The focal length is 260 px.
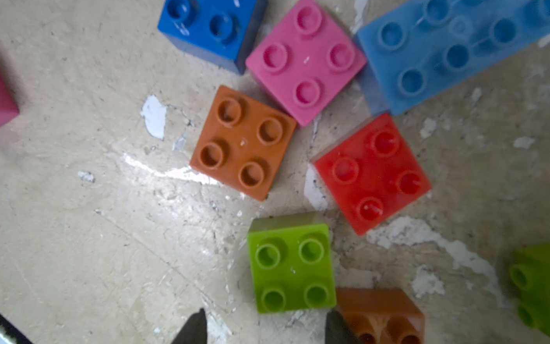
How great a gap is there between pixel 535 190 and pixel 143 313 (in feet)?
0.608

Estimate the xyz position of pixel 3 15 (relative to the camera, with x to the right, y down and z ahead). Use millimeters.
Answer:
(-124, -67, 116)

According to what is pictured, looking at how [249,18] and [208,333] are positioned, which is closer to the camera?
[249,18]

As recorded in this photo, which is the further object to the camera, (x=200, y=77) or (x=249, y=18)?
(x=200, y=77)

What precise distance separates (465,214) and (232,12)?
0.123 metres

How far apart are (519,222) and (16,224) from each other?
0.234 meters

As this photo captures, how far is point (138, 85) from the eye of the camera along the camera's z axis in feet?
0.383

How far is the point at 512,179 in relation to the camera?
11.7 cm

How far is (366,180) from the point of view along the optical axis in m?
0.099

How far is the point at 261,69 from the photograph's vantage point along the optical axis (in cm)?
9.5

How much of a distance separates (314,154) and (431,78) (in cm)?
4.9

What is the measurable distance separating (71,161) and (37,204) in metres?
0.027

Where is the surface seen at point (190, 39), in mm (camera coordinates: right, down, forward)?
(-31, -45, 95)

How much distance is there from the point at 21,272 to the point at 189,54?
131mm

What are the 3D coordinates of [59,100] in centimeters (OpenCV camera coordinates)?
(-10.0, -3.1, 11.8)

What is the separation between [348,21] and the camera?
0.371ft

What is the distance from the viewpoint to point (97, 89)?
117mm

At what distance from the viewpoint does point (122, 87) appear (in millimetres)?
117

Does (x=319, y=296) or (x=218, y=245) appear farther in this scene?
(x=218, y=245)

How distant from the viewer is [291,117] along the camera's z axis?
0.098m

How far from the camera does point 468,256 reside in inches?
4.72
